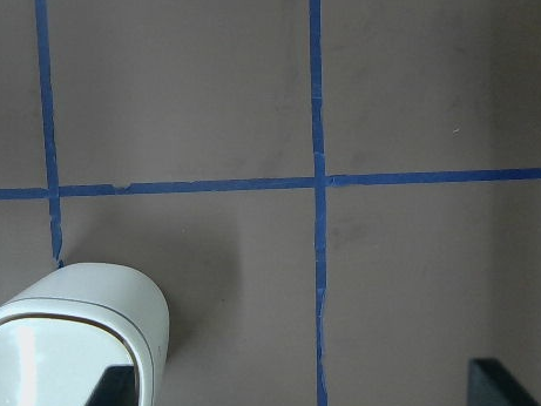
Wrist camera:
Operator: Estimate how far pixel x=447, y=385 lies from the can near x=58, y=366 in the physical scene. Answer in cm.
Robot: Around 36.6 centimetres.
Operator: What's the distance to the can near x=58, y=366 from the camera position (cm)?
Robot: I'd say 39.0 centimetres.
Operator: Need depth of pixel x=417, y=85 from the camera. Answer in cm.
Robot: Roughly 49.8 centimetres from the viewpoint.
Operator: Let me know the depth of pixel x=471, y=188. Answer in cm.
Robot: Approximately 51.5 centimetres.
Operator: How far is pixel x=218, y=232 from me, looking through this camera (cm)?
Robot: About 51.5 centimetres.
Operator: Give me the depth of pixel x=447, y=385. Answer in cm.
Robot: About 54.7 centimetres.
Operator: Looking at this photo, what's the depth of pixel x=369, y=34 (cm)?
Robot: The depth is 48.8 centimetres.
